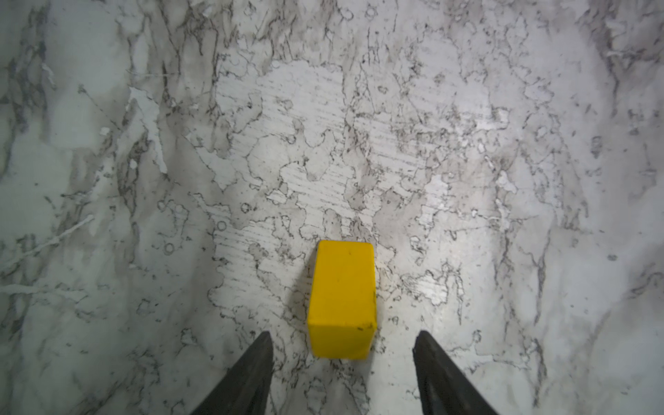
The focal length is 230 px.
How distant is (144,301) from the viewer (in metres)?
0.126

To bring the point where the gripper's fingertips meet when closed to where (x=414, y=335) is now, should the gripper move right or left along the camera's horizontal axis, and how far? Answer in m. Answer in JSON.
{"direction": "right", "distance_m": 0.040}

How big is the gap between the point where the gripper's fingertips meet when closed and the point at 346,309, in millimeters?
14

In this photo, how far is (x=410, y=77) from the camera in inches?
4.98

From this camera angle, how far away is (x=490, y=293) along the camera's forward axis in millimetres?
124

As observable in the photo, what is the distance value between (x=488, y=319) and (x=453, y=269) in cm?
3.0

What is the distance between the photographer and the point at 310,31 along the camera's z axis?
0.128 metres

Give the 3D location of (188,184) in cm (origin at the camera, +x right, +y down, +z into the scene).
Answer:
(-8.4, -1.5, 12.7)

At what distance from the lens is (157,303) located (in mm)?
126

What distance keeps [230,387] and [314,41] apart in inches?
5.85

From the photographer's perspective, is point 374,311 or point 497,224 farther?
point 497,224

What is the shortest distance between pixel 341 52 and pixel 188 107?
89 mm

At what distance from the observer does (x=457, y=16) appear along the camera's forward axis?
4.99 inches

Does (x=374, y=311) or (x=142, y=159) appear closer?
(x=374, y=311)

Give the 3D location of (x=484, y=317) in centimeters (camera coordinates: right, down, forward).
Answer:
(7.6, 5.2, 12.4)

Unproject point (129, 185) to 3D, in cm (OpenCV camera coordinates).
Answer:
(-11.7, -1.4, 12.8)

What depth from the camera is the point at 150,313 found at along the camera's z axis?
126 millimetres

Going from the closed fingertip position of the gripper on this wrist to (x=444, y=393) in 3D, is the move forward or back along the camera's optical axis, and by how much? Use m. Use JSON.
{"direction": "back", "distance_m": 0.026}

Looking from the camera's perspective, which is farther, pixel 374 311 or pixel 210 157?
pixel 210 157

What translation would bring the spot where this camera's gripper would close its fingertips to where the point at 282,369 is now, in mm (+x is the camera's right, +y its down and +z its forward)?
(-31, 28, 31)

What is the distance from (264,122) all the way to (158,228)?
0.260ft

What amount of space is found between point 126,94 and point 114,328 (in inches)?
4.73

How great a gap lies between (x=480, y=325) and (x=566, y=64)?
14.0 cm

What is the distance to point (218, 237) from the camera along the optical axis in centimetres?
12.6

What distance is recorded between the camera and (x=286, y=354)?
0.410 ft
